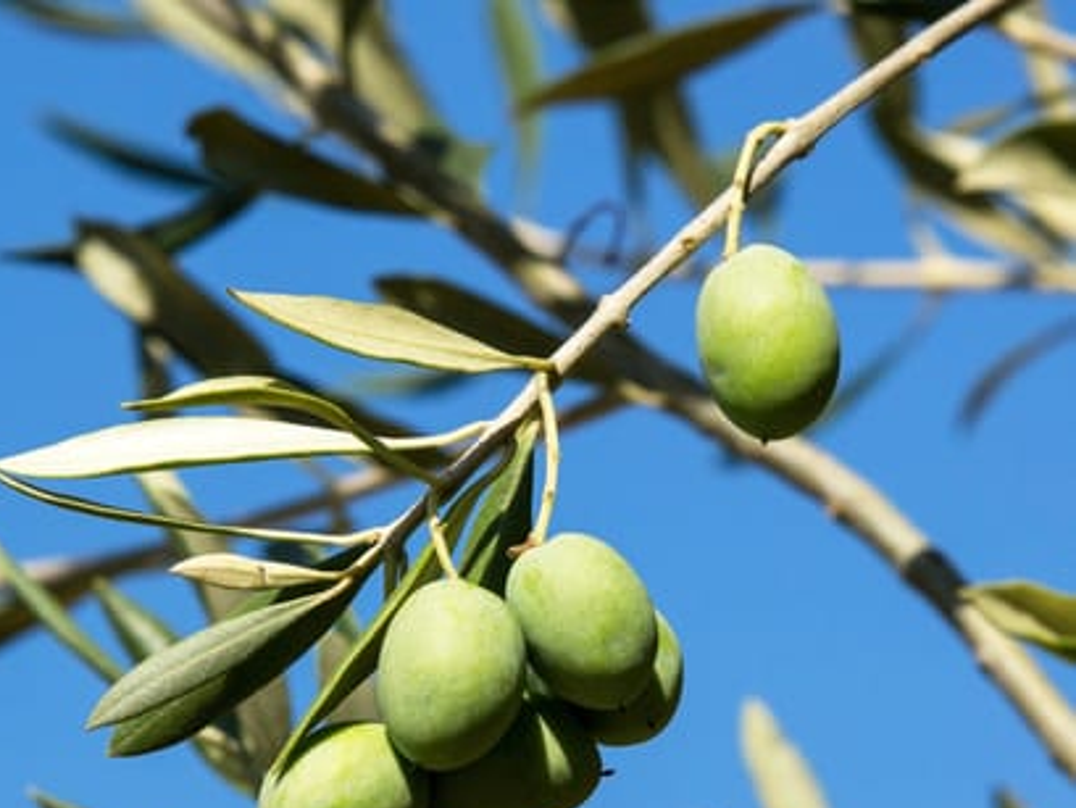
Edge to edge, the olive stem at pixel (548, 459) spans 0.002 m.
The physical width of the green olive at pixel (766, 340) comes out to 0.017 m.
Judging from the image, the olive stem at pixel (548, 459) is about 0.021 m long.
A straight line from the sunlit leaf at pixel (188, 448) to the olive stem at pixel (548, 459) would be 0.047 m long.
